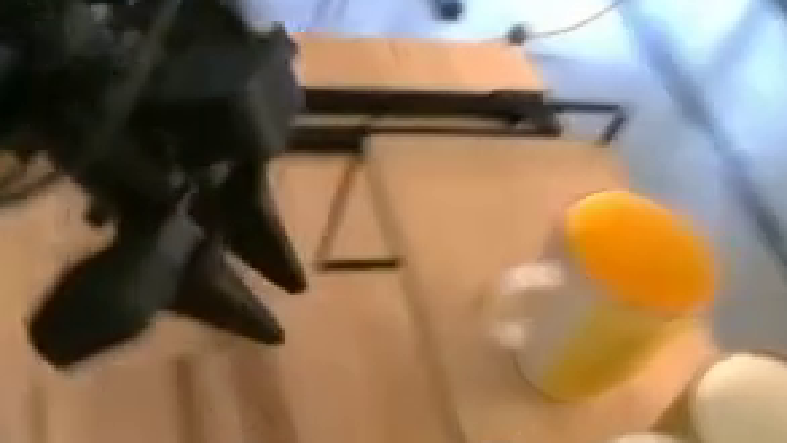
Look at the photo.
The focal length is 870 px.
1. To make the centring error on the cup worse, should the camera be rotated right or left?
Left
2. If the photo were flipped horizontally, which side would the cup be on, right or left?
Left
